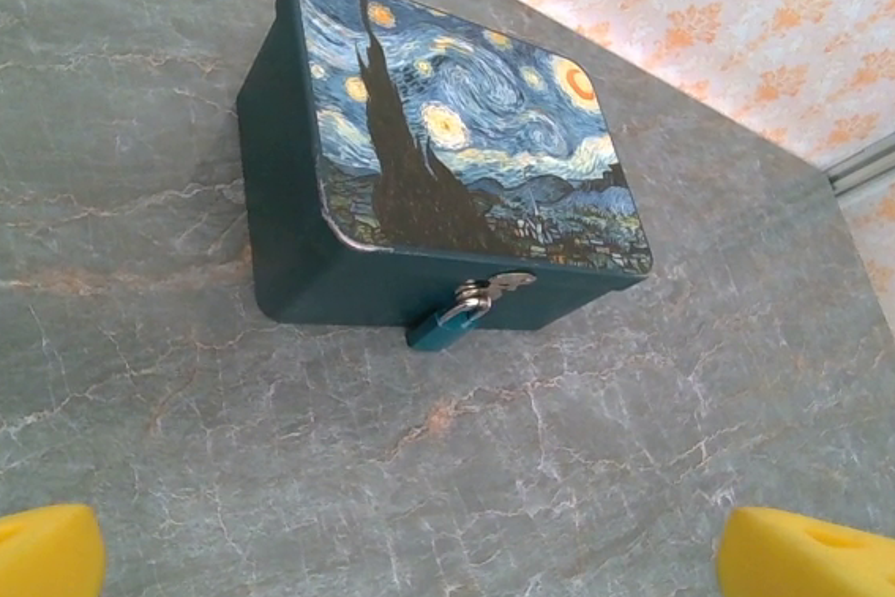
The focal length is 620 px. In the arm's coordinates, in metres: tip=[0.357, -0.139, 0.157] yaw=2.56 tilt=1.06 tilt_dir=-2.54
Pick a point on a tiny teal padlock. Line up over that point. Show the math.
Tiny teal padlock: pixel (441, 330)
Going straight down, the gripper lands at: (168, 590)
Error right in the image ≈ 0.096 m
Error up in the image ≈ 0.109 m
Image right, in the arm's axes = (cos(yaw), sin(yaw)) = (cos(2.56), sin(2.56)) = (-0.836, 0.549)
Image up, in the arm's axes = (-sin(yaw), cos(yaw)) = (-0.549, -0.836)
Move = error right * image right + error up * image up = 0.096 * (-0.836, 0.549) + 0.109 * (-0.549, -0.836) = (-0.140, -0.038) m
New position = tip + move = (0.357, -0.139) + (-0.140, -0.038) = (0.217, -0.177) m
Distance to move = sqrt((-0.140)^2 + (-0.038)^2) = 0.145 m
Lined up already (within 0.02 m)? 0.145 >= 0.02, so no
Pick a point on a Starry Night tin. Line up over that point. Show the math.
Starry Night tin: pixel (441, 163)
Going straight down, the gripper lands at: (168, 590)
Error right in the image ≈ 0.059 m
Error up in the image ≈ 0.150 m
Image right, in the arm's axes = (cos(yaw), sin(yaw)) = (cos(2.56), sin(2.56)) = (-0.836, 0.549)
Image up, in the arm's axes = (-sin(yaw), cos(yaw)) = (-0.549, -0.836)
Move = error right * image right + error up * image up = 0.059 * (-0.836, 0.549) + 0.150 * (-0.549, -0.836) = (-0.132, -0.093) m
New position = tip + move = (0.357, -0.139) + (-0.132, -0.093) = (0.225, -0.232) m
Distance to move = sqrt((-0.132)^2 + (-0.093)^2) = 0.161 m
Lined up already (within 0.02 m)? 0.161 >= 0.02, so no
